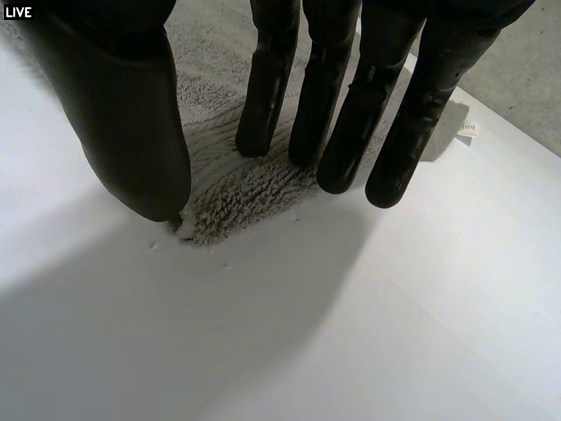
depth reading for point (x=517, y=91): 536 millimetres
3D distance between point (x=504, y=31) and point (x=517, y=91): 93 millimetres
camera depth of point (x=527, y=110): 539 millimetres
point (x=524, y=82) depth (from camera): 527 millimetres
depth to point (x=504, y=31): 515 millimetres
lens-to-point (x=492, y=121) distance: 523 millimetres
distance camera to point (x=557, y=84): 507 millimetres
